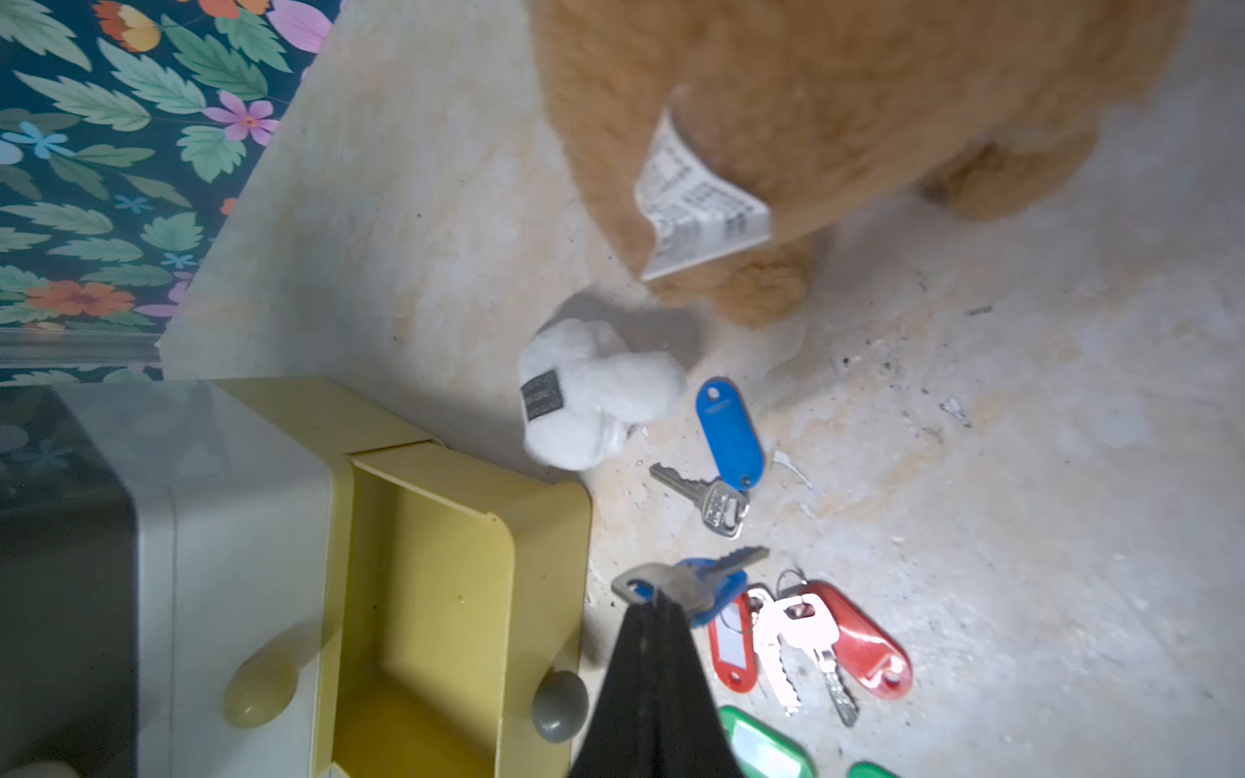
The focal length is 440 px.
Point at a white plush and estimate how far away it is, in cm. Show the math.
Location: (620, 387)
Edge pixels: (544, 331), (626, 436)
Apparent span = sqrt((626 - 544)^2 + (436 - 331)^2) = 133 px
Physical span ≈ 6.3 cm
Depth = focal length * physical span / apparent span = 440 * 6.3 / 133 = 20.8 cm
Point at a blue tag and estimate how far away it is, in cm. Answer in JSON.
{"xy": [720, 403], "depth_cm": 20.4}
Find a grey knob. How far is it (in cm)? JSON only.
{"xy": [559, 703], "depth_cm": 21.8}
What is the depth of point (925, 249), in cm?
16.3
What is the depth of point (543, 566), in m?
0.21
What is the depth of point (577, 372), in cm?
20.0
